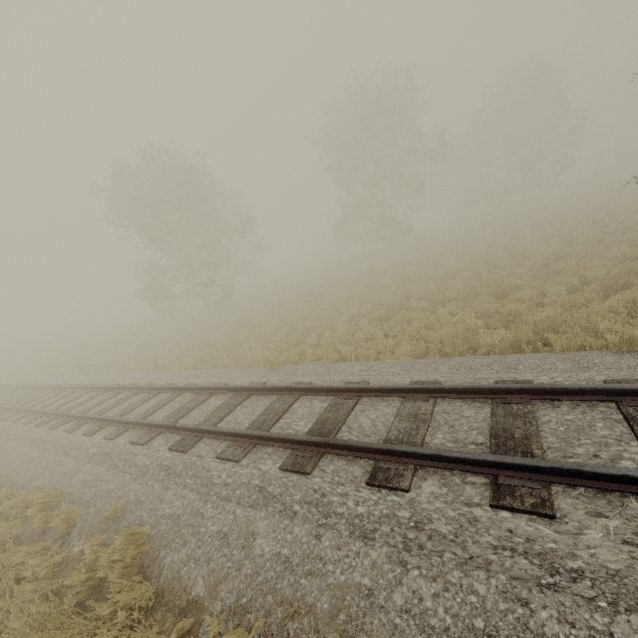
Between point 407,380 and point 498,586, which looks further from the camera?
point 407,380

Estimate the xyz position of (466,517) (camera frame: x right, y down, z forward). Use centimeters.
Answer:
(150, 203, 325)

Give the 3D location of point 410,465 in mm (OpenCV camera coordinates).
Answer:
(1157, 1853, 4047)

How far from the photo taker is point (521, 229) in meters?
20.5

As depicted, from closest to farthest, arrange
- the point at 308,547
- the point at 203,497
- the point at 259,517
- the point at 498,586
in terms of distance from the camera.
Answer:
the point at 498,586 → the point at 308,547 → the point at 259,517 → the point at 203,497

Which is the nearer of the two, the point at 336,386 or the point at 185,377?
the point at 336,386

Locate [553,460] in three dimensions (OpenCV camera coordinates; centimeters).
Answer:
(265, 159, 360)

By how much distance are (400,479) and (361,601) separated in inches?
50.5

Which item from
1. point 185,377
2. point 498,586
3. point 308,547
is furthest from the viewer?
point 185,377

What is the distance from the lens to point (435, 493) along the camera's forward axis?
11.8 ft

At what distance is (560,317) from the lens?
6.93 m

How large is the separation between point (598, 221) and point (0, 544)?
2348 cm

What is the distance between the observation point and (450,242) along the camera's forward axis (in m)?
23.8

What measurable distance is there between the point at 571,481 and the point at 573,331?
4.85m

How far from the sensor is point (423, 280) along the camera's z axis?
15.3 meters

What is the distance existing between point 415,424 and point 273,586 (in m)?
2.70

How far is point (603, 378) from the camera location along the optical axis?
468 centimetres

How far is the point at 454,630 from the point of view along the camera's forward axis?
8.36 ft

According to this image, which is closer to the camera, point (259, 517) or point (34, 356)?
point (259, 517)

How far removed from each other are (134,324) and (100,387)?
24183 mm

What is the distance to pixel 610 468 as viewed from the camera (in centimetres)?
307

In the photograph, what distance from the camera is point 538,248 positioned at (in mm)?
15117
